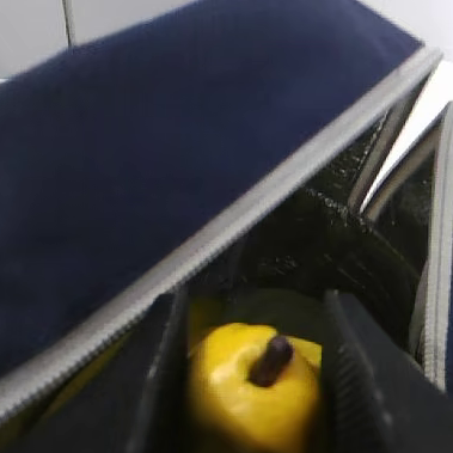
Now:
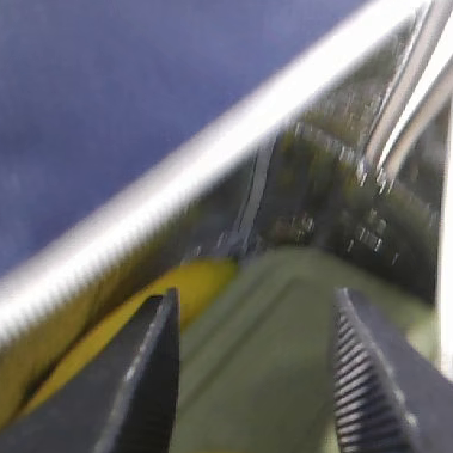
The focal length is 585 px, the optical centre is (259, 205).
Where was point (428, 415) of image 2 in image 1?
on the gripper
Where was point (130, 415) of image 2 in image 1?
on the gripper
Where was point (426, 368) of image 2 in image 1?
on the gripper
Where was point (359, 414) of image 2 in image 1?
on the gripper
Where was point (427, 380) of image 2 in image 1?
on the gripper
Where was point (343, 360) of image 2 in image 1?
on the gripper
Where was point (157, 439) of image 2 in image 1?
on the gripper
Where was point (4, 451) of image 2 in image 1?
on the gripper
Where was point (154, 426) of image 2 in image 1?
on the gripper
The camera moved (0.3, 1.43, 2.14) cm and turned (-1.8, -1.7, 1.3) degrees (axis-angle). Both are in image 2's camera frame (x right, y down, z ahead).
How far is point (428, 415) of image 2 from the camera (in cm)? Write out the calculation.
In image 1: it moves with the camera, so can't triangulate
Depth ≈ 7.5 cm
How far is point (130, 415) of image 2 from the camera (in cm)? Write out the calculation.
In image 1: it moves with the camera, so can't triangulate
Depth ≈ 8.0 cm
